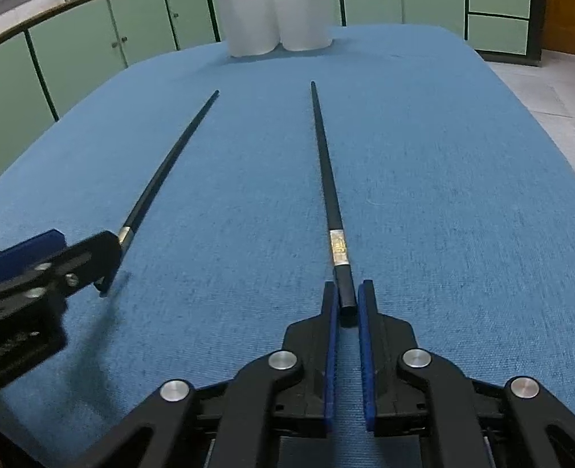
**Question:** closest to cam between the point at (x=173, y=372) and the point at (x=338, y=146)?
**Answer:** Looks like the point at (x=173, y=372).

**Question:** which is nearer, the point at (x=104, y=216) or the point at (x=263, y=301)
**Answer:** The point at (x=263, y=301), by the look of it.

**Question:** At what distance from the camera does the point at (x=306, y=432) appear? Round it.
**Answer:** Close to 7 cm.

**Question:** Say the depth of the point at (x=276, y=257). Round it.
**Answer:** 16 cm, roughly.

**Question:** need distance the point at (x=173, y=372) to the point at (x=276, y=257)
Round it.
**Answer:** I'd say 7 cm.

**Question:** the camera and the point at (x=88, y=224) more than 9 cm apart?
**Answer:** yep

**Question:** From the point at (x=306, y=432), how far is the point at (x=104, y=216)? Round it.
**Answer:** About 20 cm.

